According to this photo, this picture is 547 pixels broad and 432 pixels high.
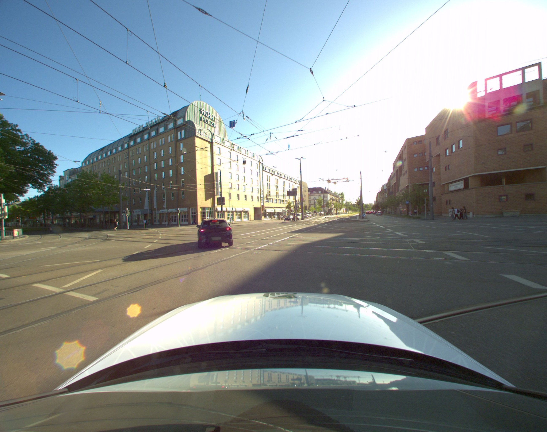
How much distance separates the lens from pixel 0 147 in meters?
26.5

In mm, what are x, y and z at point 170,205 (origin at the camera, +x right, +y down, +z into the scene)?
(-25747, -2296, 49331)

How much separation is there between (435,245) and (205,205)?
148 ft

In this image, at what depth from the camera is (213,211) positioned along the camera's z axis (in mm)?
49326

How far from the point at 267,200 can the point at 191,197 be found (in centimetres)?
3437

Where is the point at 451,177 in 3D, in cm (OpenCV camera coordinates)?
(3261, -698, 3828)

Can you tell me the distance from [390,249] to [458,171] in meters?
40.1

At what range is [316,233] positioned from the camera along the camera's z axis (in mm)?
14015

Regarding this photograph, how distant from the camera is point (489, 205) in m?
30.0

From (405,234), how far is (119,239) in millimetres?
17755

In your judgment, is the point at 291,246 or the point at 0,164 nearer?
the point at 291,246

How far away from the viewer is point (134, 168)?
190 ft

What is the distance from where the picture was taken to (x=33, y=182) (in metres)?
44.9

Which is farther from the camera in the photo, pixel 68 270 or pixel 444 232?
pixel 444 232

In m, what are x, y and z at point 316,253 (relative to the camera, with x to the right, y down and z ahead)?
(1.37, 1.36, 7.27)

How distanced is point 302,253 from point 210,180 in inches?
1776

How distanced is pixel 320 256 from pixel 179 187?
1885 inches

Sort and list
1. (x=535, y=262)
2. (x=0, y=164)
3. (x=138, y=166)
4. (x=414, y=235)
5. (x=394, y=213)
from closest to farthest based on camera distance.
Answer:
(x=535, y=262) → (x=414, y=235) → (x=0, y=164) → (x=138, y=166) → (x=394, y=213)

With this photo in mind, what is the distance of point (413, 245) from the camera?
8.33m

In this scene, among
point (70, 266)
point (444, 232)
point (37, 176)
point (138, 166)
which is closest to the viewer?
point (70, 266)

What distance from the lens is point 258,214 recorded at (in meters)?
71.1

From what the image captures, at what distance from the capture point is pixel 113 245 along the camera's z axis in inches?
411
